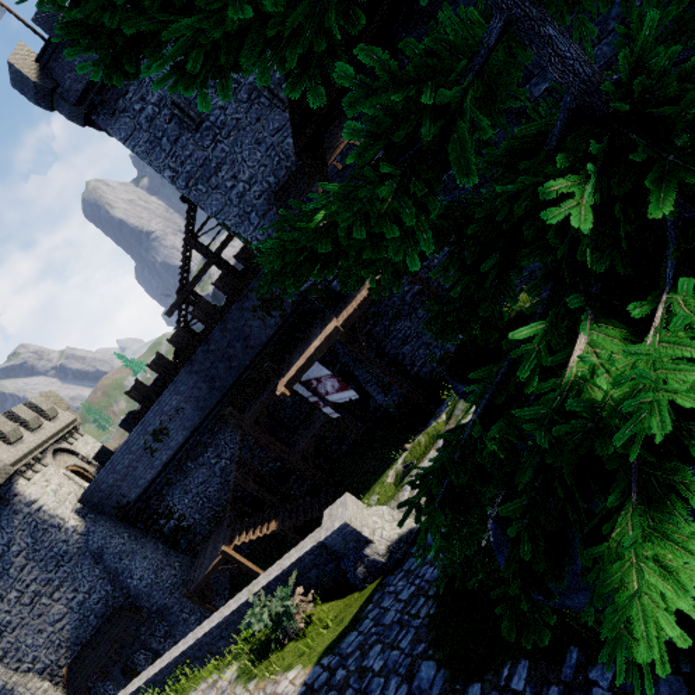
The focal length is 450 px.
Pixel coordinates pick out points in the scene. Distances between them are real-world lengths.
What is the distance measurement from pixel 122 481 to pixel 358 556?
62.8 feet

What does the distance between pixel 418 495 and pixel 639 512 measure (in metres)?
1.31

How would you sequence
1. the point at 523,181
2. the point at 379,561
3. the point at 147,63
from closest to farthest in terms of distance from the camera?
the point at 147,63 < the point at 523,181 < the point at 379,561

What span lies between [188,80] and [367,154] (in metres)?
0.87

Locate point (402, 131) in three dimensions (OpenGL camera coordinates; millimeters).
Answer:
(264, 1058, -2167)

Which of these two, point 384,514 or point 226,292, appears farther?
point 226,292

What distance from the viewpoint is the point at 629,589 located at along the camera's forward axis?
3.89 ft

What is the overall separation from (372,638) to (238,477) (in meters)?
15.3

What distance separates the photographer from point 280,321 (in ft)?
78.7

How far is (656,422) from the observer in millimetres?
1261

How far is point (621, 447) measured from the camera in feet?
4.62

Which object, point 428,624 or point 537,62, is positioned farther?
point 428,624

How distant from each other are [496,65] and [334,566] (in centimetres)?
1212

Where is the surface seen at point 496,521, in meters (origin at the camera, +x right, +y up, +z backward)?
(1.61, -1.89, -5.04)

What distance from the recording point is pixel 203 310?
2436 centimetres

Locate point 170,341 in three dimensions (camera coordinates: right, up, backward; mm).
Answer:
(-9940, 366, -24522)

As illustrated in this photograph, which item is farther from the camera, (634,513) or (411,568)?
(411,568)

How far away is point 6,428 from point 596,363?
30783mm

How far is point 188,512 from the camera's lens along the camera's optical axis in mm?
26700

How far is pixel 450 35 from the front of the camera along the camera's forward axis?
3.03 metres

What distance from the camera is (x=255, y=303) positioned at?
77.5 feet

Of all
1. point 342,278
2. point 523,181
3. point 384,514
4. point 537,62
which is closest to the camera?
point 523,181

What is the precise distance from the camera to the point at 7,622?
77.6ft
